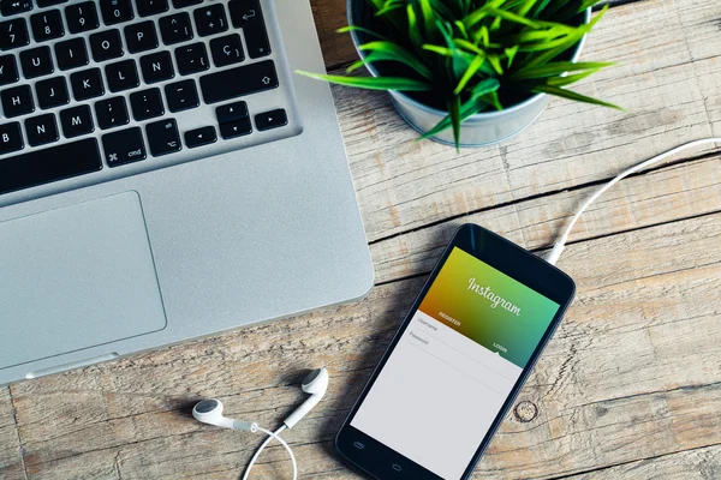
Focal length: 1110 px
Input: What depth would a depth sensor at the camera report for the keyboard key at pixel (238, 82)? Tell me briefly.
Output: Approximately 0.59m.
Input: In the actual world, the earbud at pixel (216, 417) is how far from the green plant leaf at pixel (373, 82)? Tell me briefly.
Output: Best guess: 0.22m.
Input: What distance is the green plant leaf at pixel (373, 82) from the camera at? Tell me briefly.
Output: About 0.51m from the camera.
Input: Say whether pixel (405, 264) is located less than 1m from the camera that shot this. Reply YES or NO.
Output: YES
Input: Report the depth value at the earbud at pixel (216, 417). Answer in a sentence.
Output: It's roughly 0.61m from the lens.
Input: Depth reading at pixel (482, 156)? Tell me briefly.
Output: Maybe 0.62m.
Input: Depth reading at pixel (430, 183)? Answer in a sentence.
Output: Pixel (430, 183) sits about 0.62m away.
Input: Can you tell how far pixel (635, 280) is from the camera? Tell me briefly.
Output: Looks like 0.62m.
